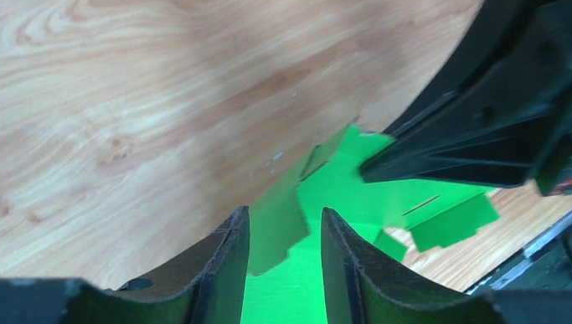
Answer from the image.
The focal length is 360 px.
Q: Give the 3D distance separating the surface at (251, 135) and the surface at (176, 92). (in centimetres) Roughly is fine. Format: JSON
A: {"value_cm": 7}
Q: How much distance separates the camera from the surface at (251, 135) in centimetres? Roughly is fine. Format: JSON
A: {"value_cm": 30}
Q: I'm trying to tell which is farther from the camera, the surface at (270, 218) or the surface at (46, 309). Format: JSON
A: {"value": "surface at (270, 218)"}
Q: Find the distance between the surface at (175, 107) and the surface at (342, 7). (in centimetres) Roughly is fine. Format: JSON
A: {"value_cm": 17}
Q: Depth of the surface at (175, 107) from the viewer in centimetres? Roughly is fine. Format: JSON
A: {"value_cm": 28}
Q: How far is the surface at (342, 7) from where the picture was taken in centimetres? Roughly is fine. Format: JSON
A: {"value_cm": 32}
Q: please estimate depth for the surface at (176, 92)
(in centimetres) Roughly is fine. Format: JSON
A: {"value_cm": 28}
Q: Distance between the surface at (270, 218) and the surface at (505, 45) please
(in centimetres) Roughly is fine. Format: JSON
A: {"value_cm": 12}
